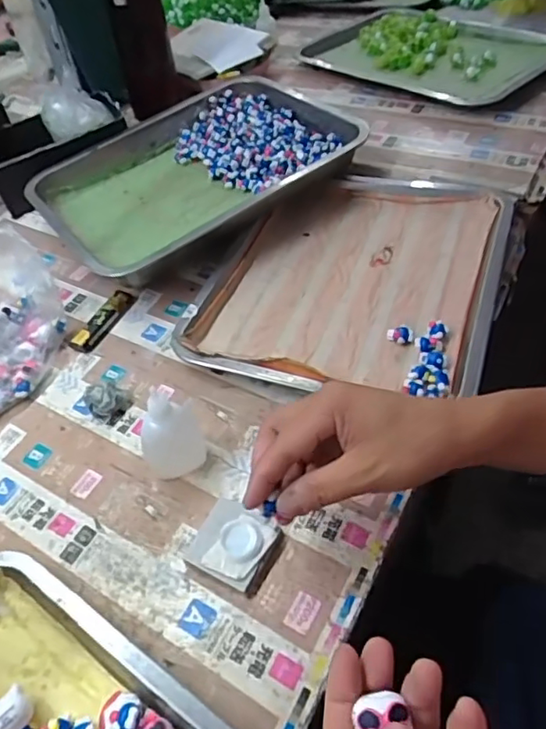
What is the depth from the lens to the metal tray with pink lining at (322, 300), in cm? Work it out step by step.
Edges: (176, 328), (487, 349)
Actual size across the view ≈ 30.6 cm
Size in pixels = √((487 − 176)² + (349 − 328)²) = 312 px
Focal length ≈ 590 px
Distance from the camera = focal length × actual size ÷ size in pixels = 590 × 30.6 ÷ 312 = 57.9 cm
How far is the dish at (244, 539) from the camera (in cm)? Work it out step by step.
Edges: (231, 521), (251, 558)
Actual size across the view ≈ 2.9 cm
Size in pixels = √((251 − 231)² + (558 − 521)²) = 42 px
Distance from the camera = focal length × actual size ÷ size in pixels = 590 × 2.9 ÷ 42 = 40.7 cm
